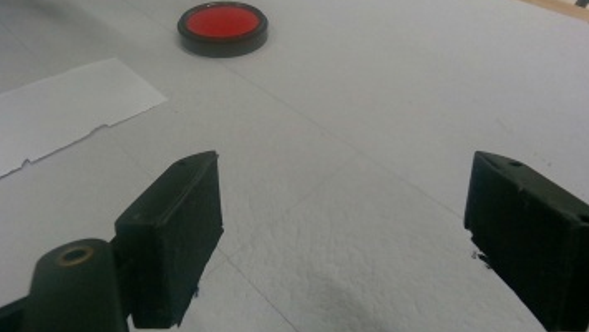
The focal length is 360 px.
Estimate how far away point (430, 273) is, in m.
0.153
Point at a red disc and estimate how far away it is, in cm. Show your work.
Location: (219, 22)
Edges: (186, 21), (259, 21)
Span in pixels = 259 - 186 = 73 px
True span: about 5.6 cm
Depth = focal length * true span / span in pixels = 360 * 5.6 / 73 = 27.6 cm
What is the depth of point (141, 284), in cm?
6.7
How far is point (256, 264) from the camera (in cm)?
15.2
